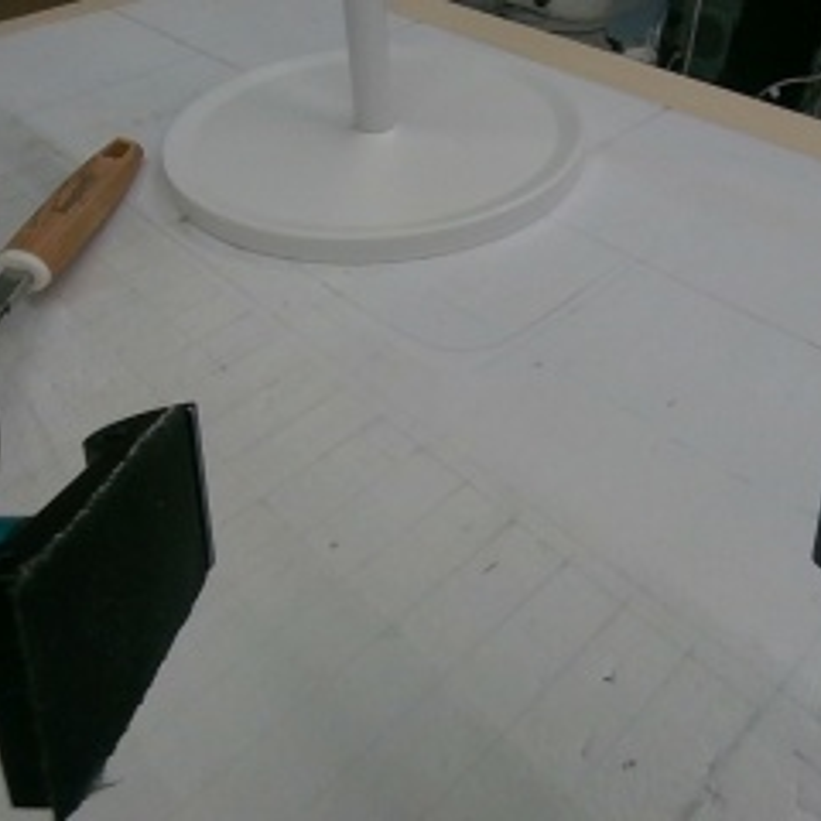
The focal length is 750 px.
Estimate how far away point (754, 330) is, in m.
0.267
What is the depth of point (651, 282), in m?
0.289
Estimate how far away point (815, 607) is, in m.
0.189
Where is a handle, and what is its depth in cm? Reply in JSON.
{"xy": [80, 206], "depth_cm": 31.3}
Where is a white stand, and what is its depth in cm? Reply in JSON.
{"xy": [319, 179], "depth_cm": 33.4}
